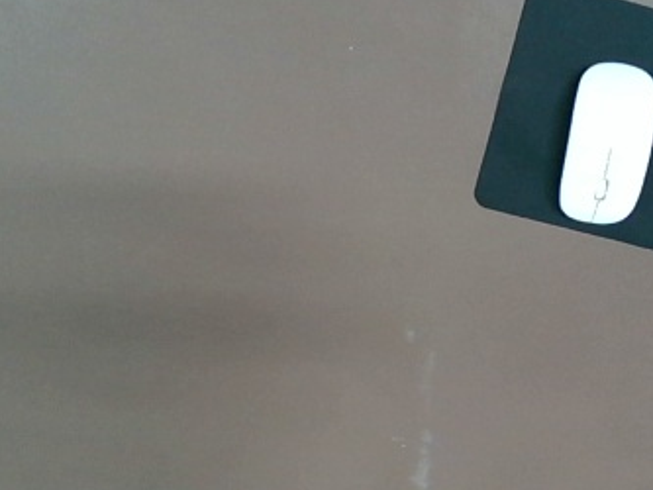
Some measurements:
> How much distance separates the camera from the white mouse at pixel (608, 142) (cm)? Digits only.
49.8
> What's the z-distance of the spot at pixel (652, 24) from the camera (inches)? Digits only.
19.6
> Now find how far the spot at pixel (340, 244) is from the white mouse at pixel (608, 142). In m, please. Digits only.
0.204
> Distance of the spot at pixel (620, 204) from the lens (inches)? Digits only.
20.1
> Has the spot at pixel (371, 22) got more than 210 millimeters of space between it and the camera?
yes
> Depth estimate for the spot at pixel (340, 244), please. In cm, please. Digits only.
56.2
